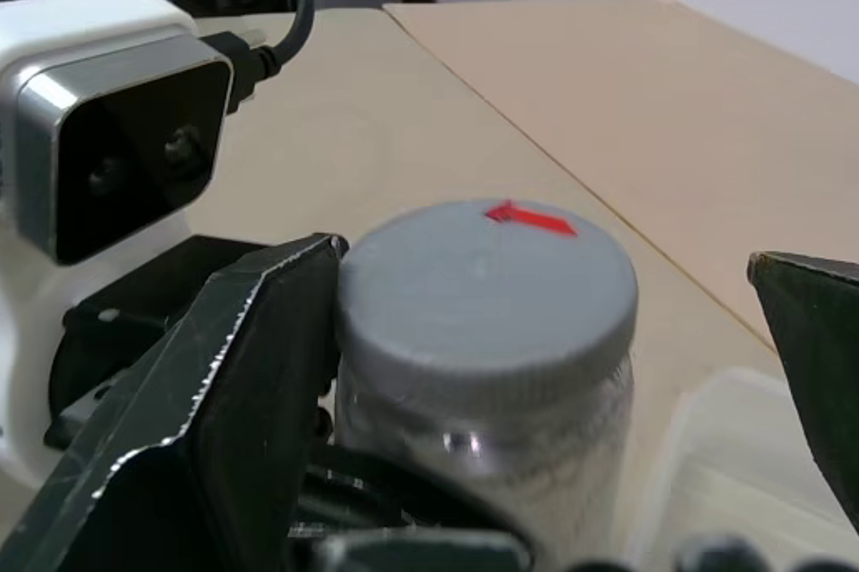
Question: Jaw opening for the lid?
Answer: Roughly 0.043 meters

Question: how far away is the lid from the camera in this shot
Answer: Roughly 0.093 meters

